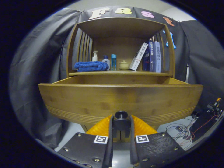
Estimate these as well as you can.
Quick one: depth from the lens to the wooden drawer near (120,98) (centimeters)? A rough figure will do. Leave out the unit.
16
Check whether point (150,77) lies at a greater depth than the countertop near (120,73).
yes
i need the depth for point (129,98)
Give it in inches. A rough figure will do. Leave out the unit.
6
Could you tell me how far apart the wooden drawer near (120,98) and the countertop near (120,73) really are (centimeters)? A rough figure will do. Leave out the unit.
19
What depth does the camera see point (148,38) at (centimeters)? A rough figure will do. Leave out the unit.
53
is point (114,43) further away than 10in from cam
yes
